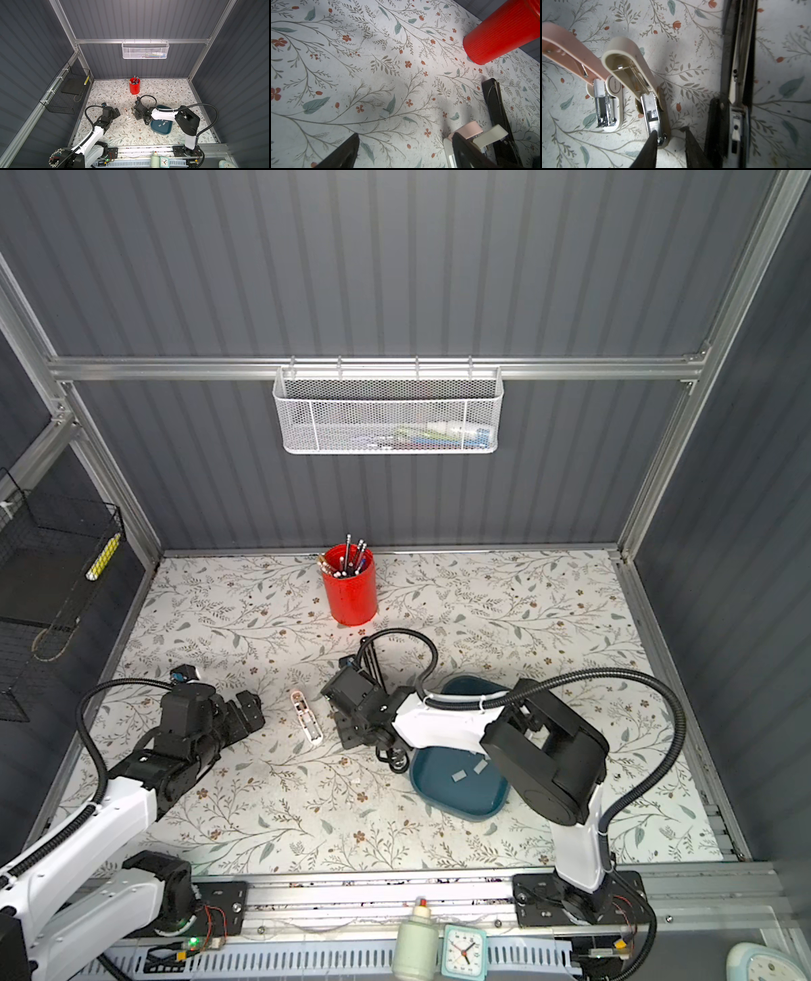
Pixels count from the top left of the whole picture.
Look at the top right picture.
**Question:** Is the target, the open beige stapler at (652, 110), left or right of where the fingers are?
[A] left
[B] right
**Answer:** A

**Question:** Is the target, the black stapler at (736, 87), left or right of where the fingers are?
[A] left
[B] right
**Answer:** B

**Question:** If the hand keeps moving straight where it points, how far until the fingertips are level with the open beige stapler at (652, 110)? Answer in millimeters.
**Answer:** 16 mm

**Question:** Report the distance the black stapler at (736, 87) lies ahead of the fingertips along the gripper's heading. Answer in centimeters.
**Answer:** 1.8 cm

